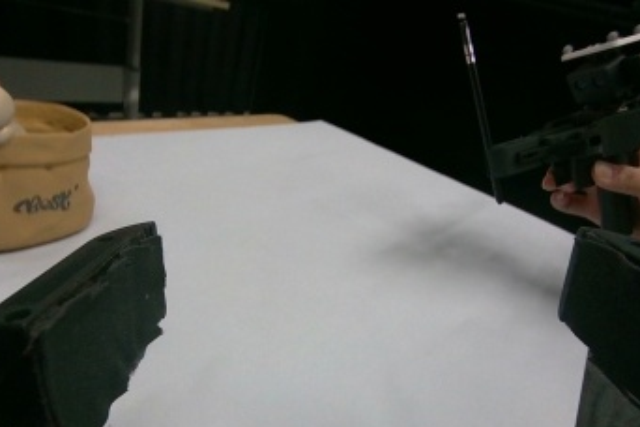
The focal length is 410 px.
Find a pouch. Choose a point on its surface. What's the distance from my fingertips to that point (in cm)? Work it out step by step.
Where the fingertips would meet: at (358, 252), depth ≈ 11.4 cm
Pouch: at (15, 188), depth ≈ 23.7 cm
Ahead = object depth − fingertip depth = 23.7 − 11.4 = 12.3 cm
Right of the fingertips ≈ -19.1 cm
Down from the fingertips ≈ -2.9 cm
Distance = √(ahead² + right² + down²) = √(12.3² + (-19.1)² + (-2.9)²) = 22.9 cm
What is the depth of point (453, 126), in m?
1.19
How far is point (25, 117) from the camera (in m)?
0.28
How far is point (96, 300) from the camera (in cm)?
6.6
